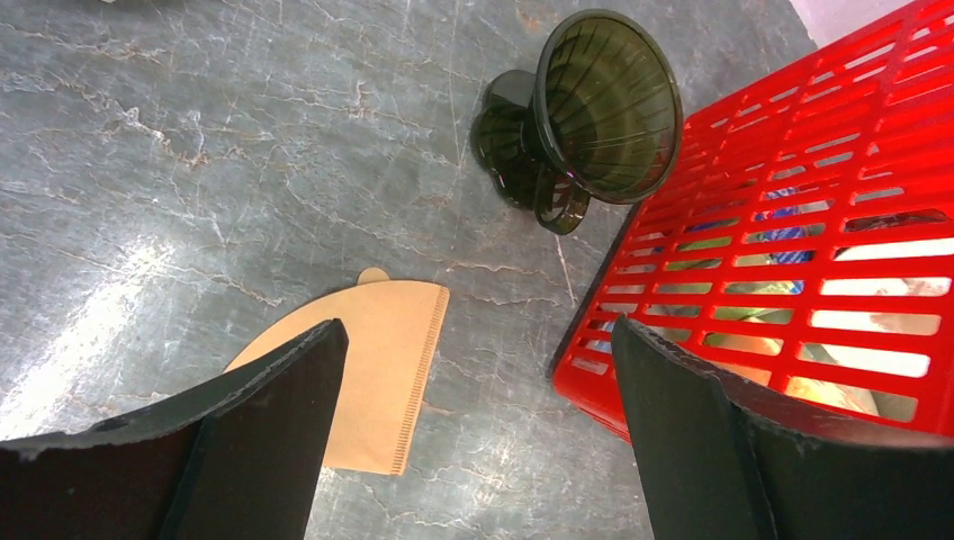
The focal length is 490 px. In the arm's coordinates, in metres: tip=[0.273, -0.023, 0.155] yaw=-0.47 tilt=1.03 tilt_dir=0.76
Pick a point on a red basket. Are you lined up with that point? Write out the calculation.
Red basket: at (812, 177)
Going straight down, the gripper lands at: (356, 318)
Gap right in the image ~ 0.187 m
Gap up in the image ~ 0.071 m
Image right, in the arm's axes = (cos(yaw), sin(yaw)) = (cos(-0.47), sin(-0.47)) = (0.892, -0.453)
Image up, in the arm's axes = (-sin(yaw), cos(yaw)) = (0.453, 0.892)
Move = gap right * image right + gap up * image up = 0.187 * (0.892, -0.453) + 0.071 * (0.453, 0.892) = (0.199, -0.021) m
Goal = tip + move = (0.273, -0.023) + (0.199, -0.021) = (0.472, -0.044) m
Length of the move = sqrt(0.199**2 + (-0.021)**2) = 0.200 m
Lined up (within 0.02 m)? 0.200 >= 0.02, so no
